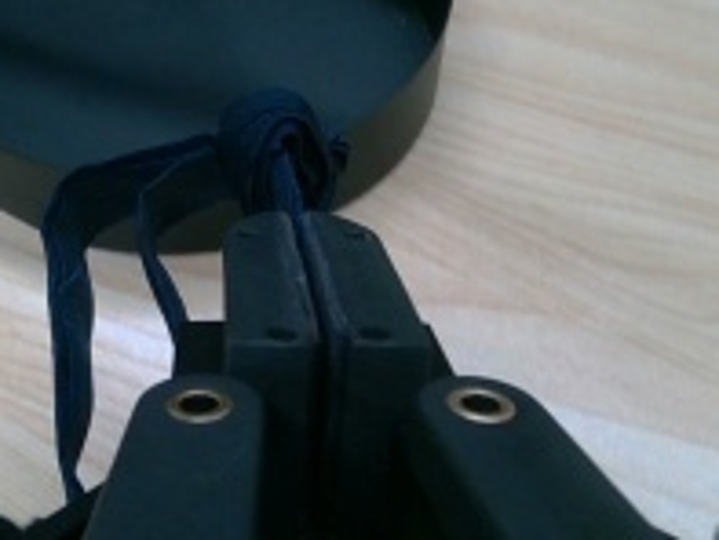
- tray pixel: x=9, y=169
